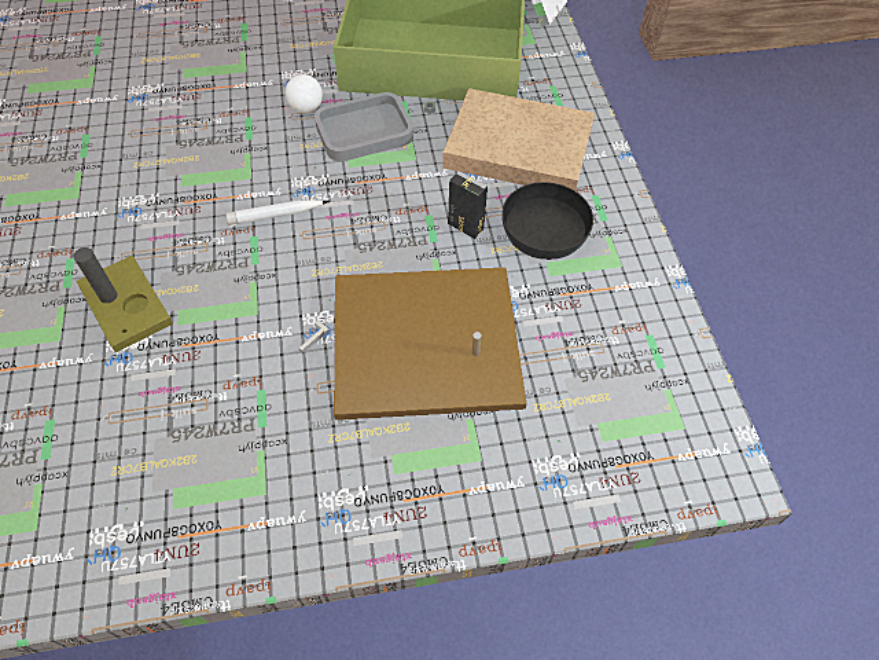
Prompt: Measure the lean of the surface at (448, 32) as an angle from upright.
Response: ~89 deg

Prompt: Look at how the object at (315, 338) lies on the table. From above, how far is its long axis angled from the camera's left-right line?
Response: ~49 deg

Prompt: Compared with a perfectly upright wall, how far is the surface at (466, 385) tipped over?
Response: ~90 deg

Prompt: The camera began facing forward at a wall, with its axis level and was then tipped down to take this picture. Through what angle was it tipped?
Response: ~57 deg

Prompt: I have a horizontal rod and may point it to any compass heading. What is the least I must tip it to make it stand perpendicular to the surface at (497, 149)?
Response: ~90 deg

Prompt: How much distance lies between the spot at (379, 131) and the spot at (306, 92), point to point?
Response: ~9.2 cm

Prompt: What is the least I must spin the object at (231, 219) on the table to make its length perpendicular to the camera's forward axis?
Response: ~14 deg

